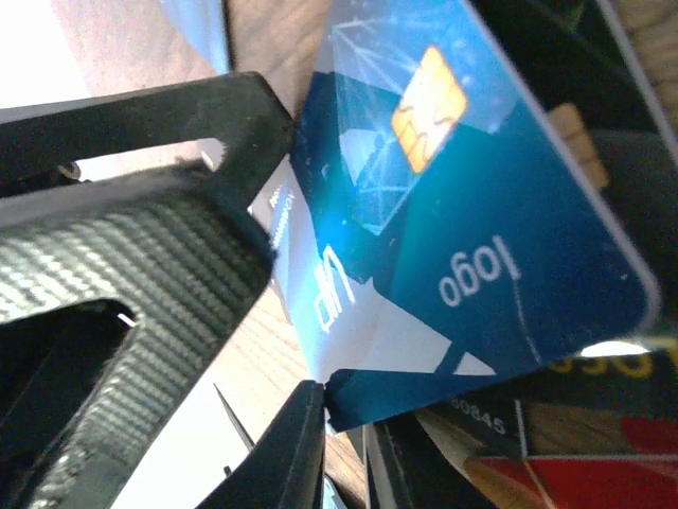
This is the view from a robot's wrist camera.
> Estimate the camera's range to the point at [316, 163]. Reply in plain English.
From where the picture was taken, the point at [316, 163] is about 78 millimeters away.
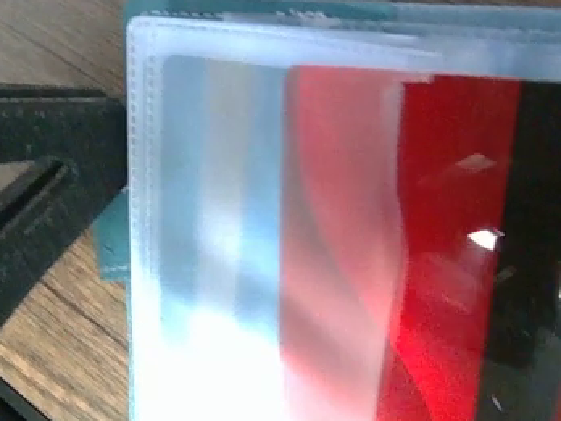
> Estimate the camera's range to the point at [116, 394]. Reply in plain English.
From where the picture was taken, the point at [116, 394] is about 166 millimeters away.
